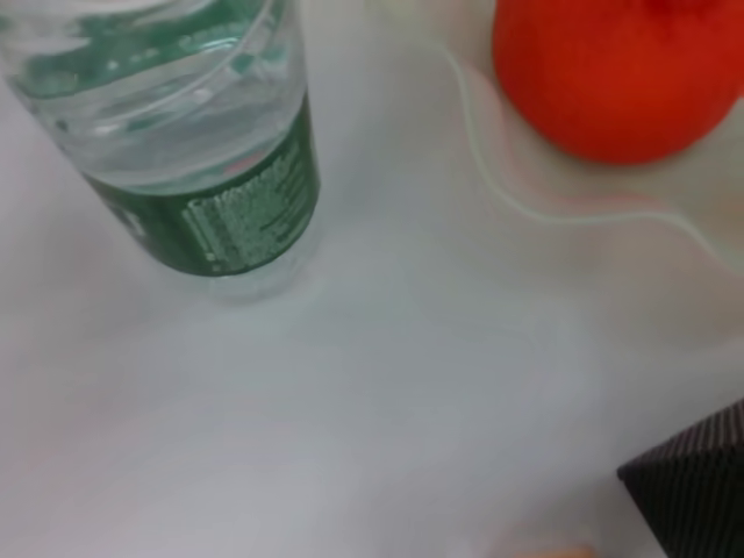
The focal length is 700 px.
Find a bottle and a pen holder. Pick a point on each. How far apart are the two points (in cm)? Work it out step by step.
Bottle: pixel (210, 173), depth: about 15.6 cm
Pen holder: pixel (699, 476), depth: about 16.7 cm
Gap in the image plane: about 13.2 cm
Depth gap = 16.7 - 15.6 = 1.1 cm
Straight-line distance = sqrt(gap in the image plane^2 + depth gap^2) = sqrt(13.2^2 + 1.1^2) = 13.2 cm
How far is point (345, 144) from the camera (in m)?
0.255
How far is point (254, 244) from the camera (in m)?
0.192
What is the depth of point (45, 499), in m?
0.212
